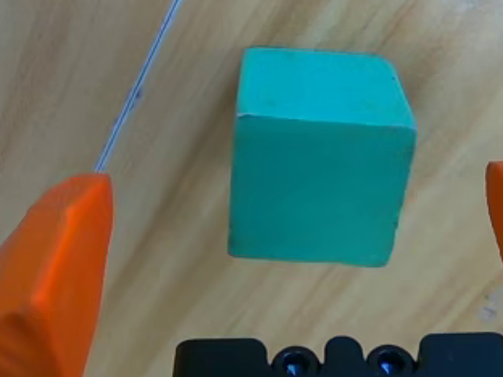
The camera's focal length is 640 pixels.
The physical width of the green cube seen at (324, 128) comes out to 4 cm.
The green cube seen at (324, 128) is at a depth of 14 cm.
